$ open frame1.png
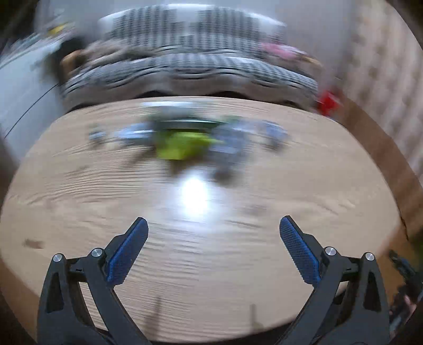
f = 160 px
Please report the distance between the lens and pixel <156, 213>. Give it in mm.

approx. 195 millimetres

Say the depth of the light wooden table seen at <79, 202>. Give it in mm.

approx. 183 millimetres

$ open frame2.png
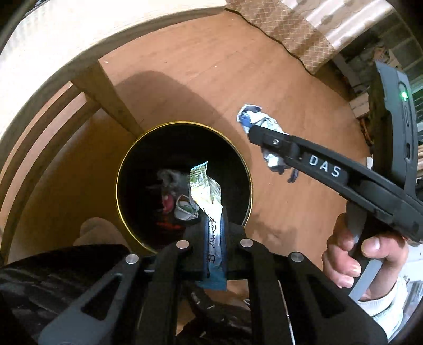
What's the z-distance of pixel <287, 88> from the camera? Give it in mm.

approx. 1014 millimetres

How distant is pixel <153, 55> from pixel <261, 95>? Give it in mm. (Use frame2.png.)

approx. 673 millimetres

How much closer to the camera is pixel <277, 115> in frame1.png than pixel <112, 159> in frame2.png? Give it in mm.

132 millimetres

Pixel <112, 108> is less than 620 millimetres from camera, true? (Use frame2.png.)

yes

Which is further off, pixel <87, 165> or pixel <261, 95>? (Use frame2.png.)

pixel <261, 95>

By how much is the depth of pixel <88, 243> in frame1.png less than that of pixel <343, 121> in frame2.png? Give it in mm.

1188 millimetres

